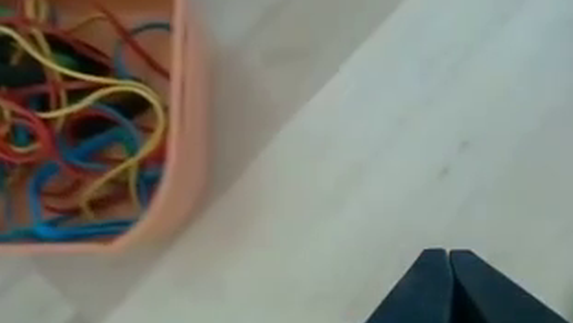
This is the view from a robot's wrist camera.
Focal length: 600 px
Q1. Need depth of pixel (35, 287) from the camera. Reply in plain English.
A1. Somewhere near 306 mm.

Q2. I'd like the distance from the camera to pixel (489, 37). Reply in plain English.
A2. Its depth is about 295 mm.

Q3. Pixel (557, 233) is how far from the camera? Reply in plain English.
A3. 271 mm, roughly.

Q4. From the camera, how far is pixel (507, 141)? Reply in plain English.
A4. I'd estimate 284 mm.

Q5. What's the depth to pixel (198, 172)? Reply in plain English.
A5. About 278 mm from the camera.

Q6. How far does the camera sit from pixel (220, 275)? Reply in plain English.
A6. About 293 mm from the camera.

